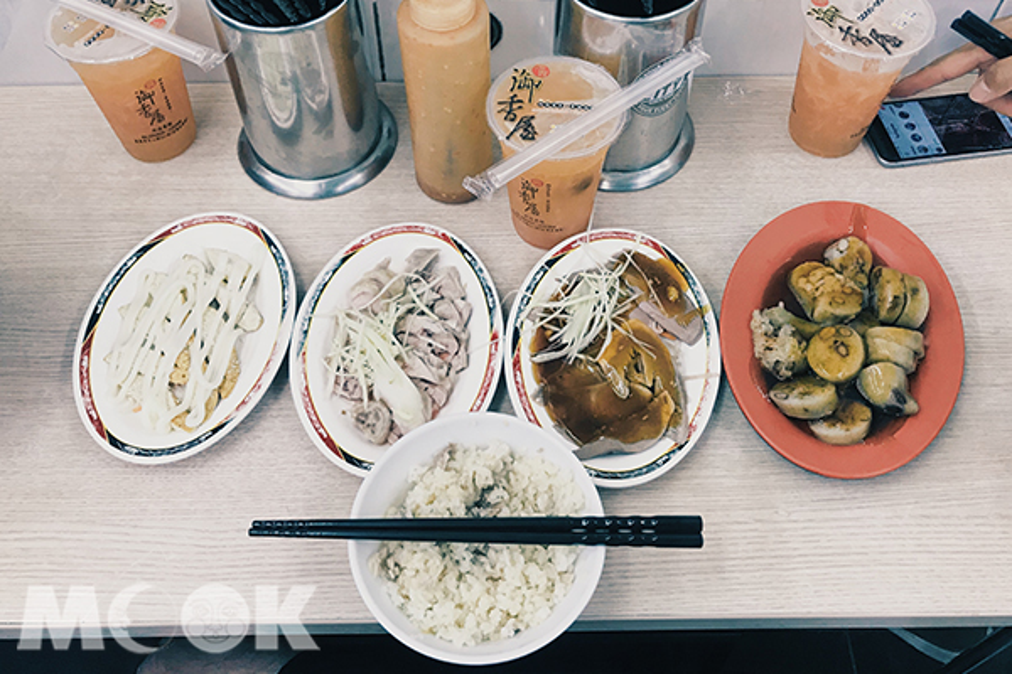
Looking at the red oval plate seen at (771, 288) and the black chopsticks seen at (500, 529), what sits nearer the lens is the black chopsticks.
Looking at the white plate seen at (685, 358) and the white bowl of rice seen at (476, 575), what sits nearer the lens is the white bowl of rice.
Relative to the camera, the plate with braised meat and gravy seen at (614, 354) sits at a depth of 20.7 inches.
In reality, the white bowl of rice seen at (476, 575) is 5.0 inches wide.
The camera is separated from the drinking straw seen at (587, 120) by 19.7 inches.
